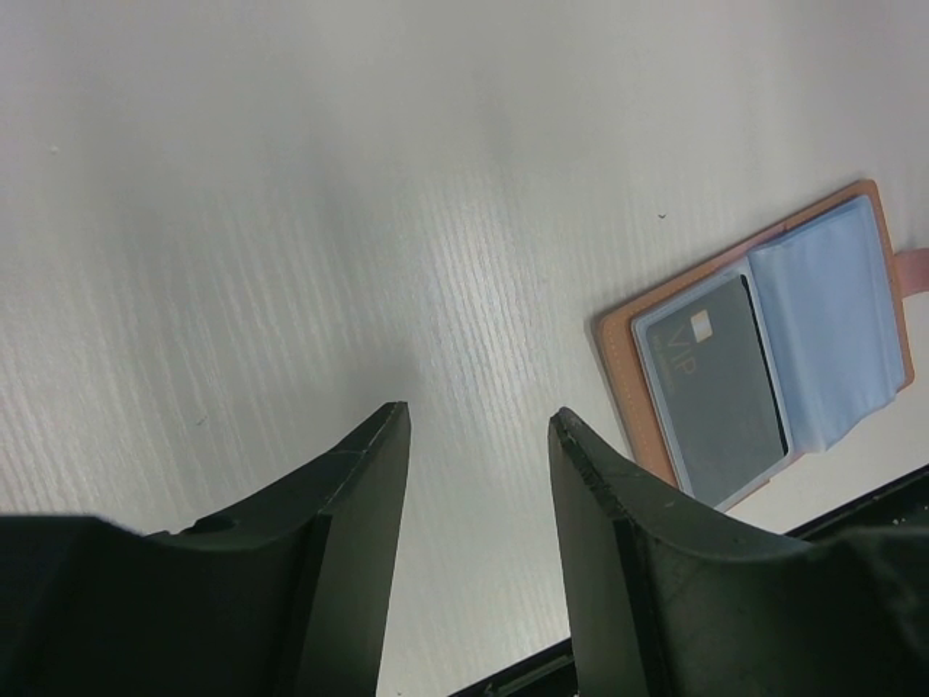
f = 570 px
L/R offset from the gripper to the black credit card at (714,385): 3.8 in right
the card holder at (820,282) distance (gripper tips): 7.1 in
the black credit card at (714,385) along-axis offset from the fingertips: 2.1 in
